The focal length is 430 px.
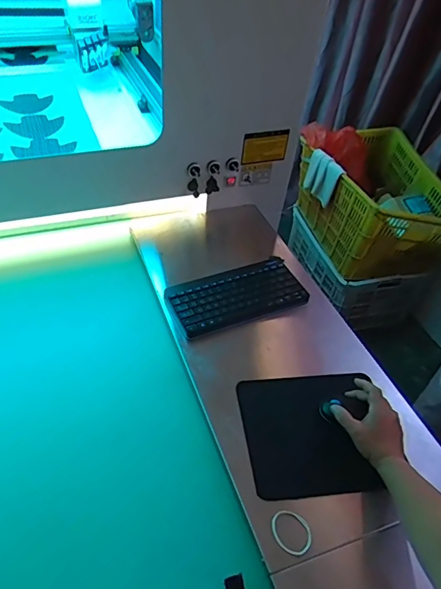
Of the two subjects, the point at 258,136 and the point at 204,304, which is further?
the point at 258,136

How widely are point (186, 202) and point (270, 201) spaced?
0.237 m

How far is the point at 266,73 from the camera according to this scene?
985 mm

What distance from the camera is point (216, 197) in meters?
1.101

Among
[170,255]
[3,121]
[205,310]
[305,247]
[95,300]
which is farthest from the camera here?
[305,247]

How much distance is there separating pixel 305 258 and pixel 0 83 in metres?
1.518

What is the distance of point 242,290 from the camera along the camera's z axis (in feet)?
2.976

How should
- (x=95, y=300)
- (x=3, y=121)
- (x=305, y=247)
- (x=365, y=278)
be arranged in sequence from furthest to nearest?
(x=305, y=247), (x=365, y=278), (x=3, y=121), (x=95, y=300)

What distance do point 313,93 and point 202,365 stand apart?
1879mm

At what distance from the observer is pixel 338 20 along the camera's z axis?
81.86 inches

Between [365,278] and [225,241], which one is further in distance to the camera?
[365,278]

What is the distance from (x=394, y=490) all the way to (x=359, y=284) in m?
1.341

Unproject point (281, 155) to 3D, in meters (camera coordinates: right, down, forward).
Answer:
(0.147, -0.340, 1.085)

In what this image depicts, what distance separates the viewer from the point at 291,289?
915mm

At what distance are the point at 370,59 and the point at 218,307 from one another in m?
1.640

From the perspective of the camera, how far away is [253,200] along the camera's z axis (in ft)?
3.774

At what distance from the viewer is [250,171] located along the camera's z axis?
1096 millimetres

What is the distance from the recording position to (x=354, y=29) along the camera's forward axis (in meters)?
1.971

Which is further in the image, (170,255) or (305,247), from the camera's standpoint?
(305,247)

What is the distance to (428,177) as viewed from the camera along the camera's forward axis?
6.112 feet

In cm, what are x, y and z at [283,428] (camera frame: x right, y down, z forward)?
(10.7, 22.7, 71.3)

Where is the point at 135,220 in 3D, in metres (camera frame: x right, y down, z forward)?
(-0.220, -0.189, 1.099)

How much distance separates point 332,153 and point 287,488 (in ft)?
5.122
